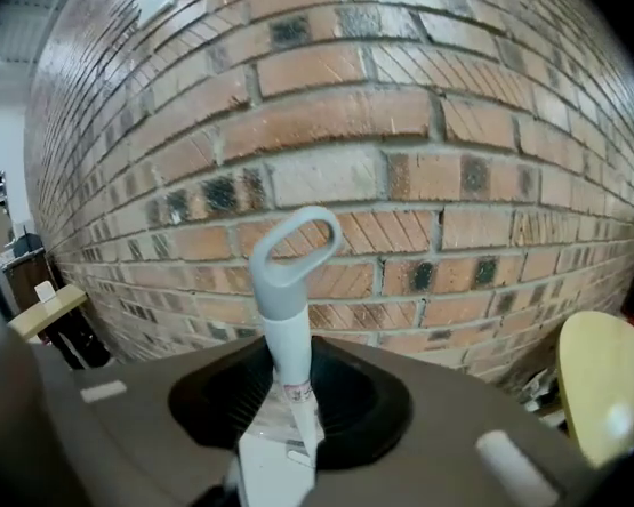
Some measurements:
please estimate depth for the brick wall at 412,112
136 mm
Estimate depth: the point at 376,111.
140 mm
What's the distance to the point at 455,193 from the camera position?
161 mm
